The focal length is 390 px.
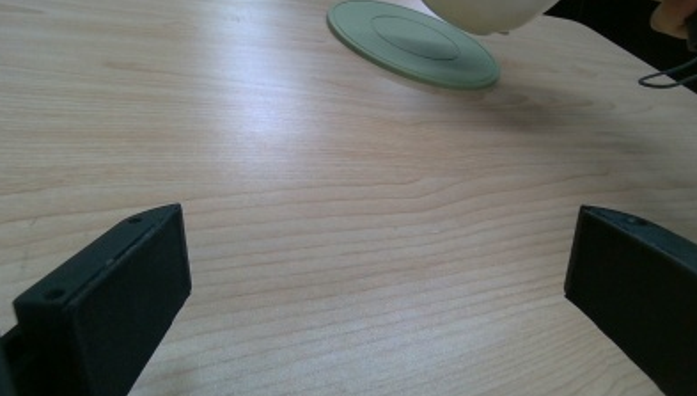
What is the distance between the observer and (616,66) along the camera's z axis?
47.5 centimetres

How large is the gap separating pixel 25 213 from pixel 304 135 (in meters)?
0.120

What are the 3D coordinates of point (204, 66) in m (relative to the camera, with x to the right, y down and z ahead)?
(-0.084, -0.077, 0.222)

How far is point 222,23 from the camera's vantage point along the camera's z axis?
267 millimetres

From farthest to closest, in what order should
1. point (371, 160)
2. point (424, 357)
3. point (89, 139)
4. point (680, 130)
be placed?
point (680, 130)
point (371, 160)
point (89, 139)
point (424, 357)

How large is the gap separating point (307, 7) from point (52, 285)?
0.329m

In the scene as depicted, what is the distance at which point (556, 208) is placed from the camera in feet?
0.719

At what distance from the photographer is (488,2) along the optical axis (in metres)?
0.258

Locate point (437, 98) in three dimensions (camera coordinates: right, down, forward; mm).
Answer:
(63, -71, 275)

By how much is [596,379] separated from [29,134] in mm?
243

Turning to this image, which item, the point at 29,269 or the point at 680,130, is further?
the point at 680,130

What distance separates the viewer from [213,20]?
0.268 meters

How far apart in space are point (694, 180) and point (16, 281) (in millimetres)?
412

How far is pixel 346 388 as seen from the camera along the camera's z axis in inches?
4.67

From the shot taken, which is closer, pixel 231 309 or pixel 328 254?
pixel 231 309

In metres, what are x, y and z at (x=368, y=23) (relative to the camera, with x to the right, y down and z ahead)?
(0.017, -0.150, 0.331)

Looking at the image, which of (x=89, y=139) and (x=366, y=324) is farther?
(x=89, y=139)

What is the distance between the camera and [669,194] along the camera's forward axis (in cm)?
27.0

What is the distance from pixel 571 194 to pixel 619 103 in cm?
21.6

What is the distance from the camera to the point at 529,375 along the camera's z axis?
139 millimetres

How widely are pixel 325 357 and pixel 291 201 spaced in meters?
0.068

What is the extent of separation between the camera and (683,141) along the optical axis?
0.354 m

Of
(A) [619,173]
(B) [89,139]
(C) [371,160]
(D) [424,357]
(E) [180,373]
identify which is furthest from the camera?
(A) [619,173]
